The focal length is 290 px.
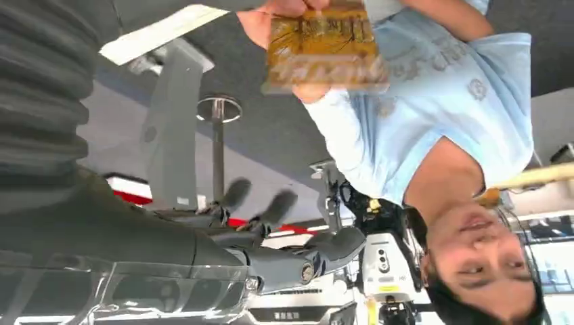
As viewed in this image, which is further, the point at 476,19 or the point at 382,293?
the point at 382,293

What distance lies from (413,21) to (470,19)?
11.6cm

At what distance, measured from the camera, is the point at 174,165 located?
143.3cm

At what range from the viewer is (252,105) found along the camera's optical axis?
235.0 centimetres

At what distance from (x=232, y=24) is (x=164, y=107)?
587 millimetres

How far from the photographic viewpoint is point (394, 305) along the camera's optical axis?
65.03 inches

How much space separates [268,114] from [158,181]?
1.333m

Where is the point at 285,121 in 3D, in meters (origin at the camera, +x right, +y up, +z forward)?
(-0.012, 0.387, 2.636)

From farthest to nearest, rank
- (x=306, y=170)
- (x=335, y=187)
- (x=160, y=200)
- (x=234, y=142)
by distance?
(x=306, y=170) → (x=234, y=142) → (x=335, y=187) → (x=160, y=200)

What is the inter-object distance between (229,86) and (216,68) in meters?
0.208

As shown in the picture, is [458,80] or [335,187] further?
[335,187]

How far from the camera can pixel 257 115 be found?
249.9 centimetres

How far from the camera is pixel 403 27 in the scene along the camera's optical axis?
0.647m

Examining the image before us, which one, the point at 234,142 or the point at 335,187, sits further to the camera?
the point at 234,142

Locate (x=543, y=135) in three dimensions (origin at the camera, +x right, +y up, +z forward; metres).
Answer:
(1.944, 0.224, 2.196)

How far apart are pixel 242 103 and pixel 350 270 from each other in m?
1.457

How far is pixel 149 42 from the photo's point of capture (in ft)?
1.873

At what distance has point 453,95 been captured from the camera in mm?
599

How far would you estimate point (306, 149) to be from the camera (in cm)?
324.7

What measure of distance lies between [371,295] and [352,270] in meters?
0.208

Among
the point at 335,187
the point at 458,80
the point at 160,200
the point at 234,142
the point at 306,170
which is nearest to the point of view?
the point at 458,80

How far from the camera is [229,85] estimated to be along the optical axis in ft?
6.876

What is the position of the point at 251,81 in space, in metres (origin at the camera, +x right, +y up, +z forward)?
(-0.254, 0.589, 2.075)
